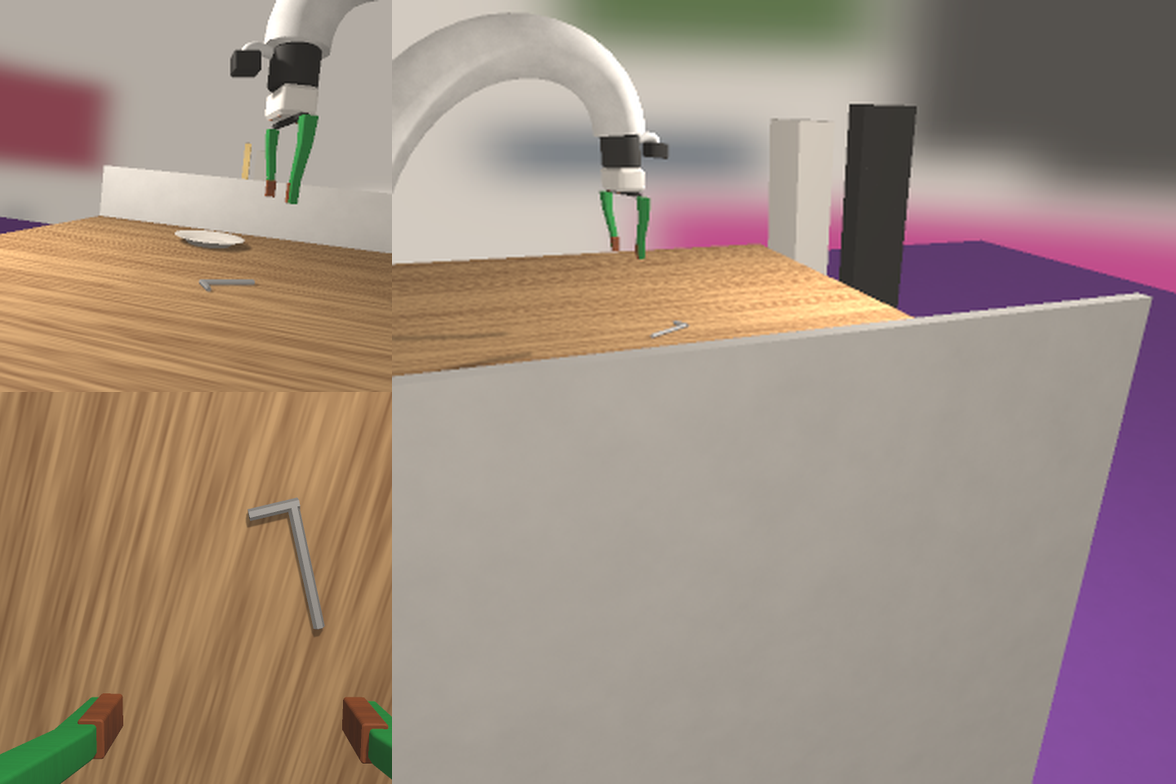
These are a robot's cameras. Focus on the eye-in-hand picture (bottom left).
Looking at the wrist camera feed, what's the up/down separation between the hex key at (300, 550) and the gripper's pointing line? 54 mm up
The hex key at (300, 550) is on the left or the right of the end effector? right
what's the forward distance to the hex key at (300, 550) from the fingertips along the gripper's pointing direction roughly 121 mm
